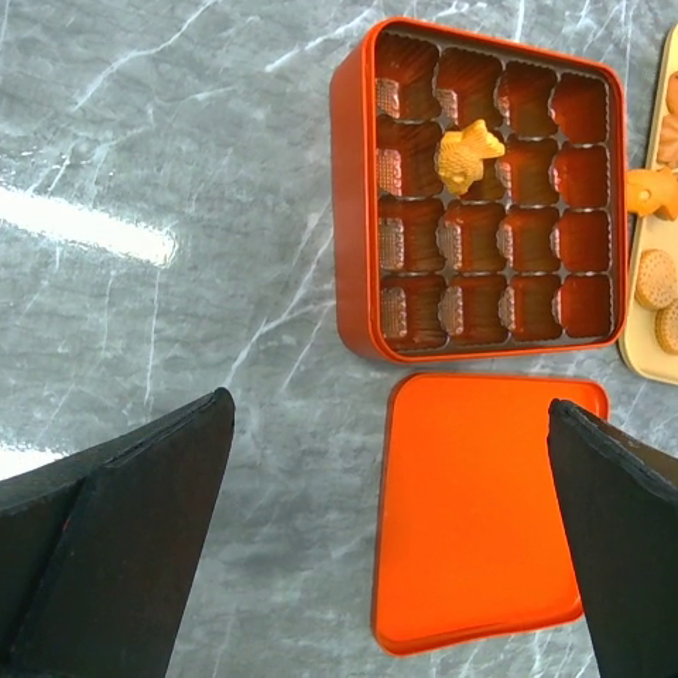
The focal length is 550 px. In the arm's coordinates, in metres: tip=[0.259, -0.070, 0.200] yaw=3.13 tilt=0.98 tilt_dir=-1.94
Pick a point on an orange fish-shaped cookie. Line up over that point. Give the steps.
Orange fish-shaped cookie: pixel (464, 151)
Spot straight below the gripper: (247, 375)
Error right in the image ≈ 0.111 m
Error up in the image ≈ 0.132 m
Image right, in the arm's axes = (cos(yaw), sin(yaw)) = (cos(3.13), sin(3.13)) = (-1.000, 0.012)
Image up, in the arm's axes = (-sin(yaw), cos(yaw)) = (-0.012, -1.000)
Move = error right · image right + error up · image up = 0.111 · (-1.000, 0.012) + 0.132 · (-0.012, -1.000) = (-0.113, -0.131) m
New position = tip + move = (0.259, -0.070) + (-0.113, -0.131) = (0.146, -0.201) m
Distance to move = √((-0.113)² + (-0.131)²) = 0.173 m
Lined up before moving (within 0.02 m)? 0.173 ≥ 0.02, so no
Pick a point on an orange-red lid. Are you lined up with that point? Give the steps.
Orange-red lid: pixel (473, 564)
Spot straight below the gripper: (247, 375)
Error right in the image ≈ 0.158 m
Error up in the image ≈ -0.135 m
Image right, in the arm's axes = (cos(yaw), sin(yaw)) = (cos(3.13), sin(3.13)) = (-1.000, 0.012)
Image up, in the arm's axes = (-sin(yaw), cos(yaw)) = (-0.012, -1.000)
Move = error right · image right + error up · image up = 0.158 · (-1.000, 0.012) + (-0.135) · (-0.012, -1.000) = (-0.156, 0.137) m
New position = tip + move = (0.259, -0.070) + (-0.156, 0.137) = (0.103, 0.067) m
Distance to move = √((-0.156)² + 0.137²) = 0.208 m
Lined up (within 0.02 m)? 0.208 ≥ 0.02, so no
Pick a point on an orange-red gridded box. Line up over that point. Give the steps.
Orange-red gridded box: pixel (417, 81)
Spot straight below the gripper: (247, 375)
Error right in the image ≈ 0.091 m
Error up in the image ≈ 0.179 m
Image right, in the arm's axes = (cos(yaw), sin(yaw)) = (cos(3.13), sin(3.13)) = (-1.000, 0.012)
Image up, in the arm's axes = (-sin(yaw), cos(yaw)) = (-0.012, -1.000)
Move = error right · image right + error up · image up = 0.091 · (-1.000, 0.012) + 0.179 · (-0.012, -1.000) = (-0.093, -0.178) m
New position = tip + move = (0.259, -0.070) + (-0.093, -0.178) = (0.166, -0.248) m
Distance to move = √((-0.093)² + (-0.178)²) = 0.201 m
Lined up before moving (within 0.02 m)? 0.201 ≥ 0.02, so no
